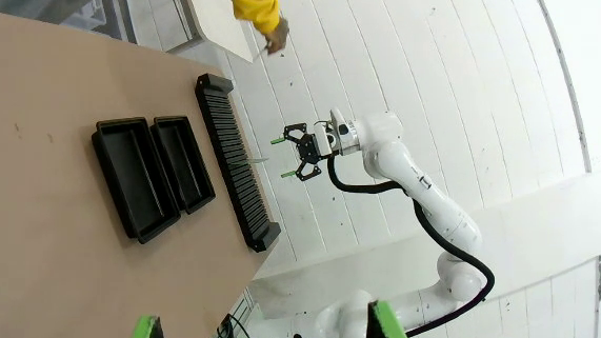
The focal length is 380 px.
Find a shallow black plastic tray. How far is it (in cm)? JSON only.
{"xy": [138, 183], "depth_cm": 60.7}
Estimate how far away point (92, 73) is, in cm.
54.9
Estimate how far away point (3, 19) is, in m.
0.37
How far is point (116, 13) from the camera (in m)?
2.10
